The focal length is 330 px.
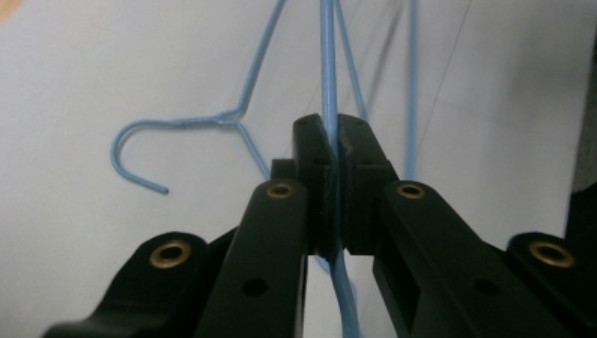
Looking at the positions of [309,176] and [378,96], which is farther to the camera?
[378,96]

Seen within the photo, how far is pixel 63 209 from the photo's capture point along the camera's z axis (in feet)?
0.78

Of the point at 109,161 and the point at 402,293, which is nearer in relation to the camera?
the point at 402,293

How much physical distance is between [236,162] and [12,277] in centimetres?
16.9

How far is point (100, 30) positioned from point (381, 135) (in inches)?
10.58

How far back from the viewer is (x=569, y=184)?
0.23 metres

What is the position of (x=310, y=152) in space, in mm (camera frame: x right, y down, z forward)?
(4, -5, 94)

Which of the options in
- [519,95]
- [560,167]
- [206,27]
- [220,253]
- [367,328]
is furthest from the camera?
[206,27]

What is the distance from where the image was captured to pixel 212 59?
28.1cm

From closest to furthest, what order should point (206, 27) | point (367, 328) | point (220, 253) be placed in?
1. point (220, 253)
2. point (367, 328)
3. point (206, 27)

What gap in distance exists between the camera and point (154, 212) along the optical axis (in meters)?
0.23

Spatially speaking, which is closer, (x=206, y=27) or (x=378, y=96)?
(x=378, y=96)

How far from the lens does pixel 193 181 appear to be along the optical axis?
24.2 cm

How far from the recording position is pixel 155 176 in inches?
9.62

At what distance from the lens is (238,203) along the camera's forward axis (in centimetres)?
23.4

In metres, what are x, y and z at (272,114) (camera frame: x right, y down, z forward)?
(-0.020, -0.043, 0.258)

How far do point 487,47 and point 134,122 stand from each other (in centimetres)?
29.6

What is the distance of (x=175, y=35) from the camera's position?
29.2cm

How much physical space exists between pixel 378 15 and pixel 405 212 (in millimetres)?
265

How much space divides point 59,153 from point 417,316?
0.29 meters

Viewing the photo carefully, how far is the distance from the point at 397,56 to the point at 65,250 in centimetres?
29.3

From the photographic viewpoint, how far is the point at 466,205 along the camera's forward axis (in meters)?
0.23

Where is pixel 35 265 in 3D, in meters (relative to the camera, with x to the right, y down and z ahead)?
(-0.181, 0.066, 0.225)
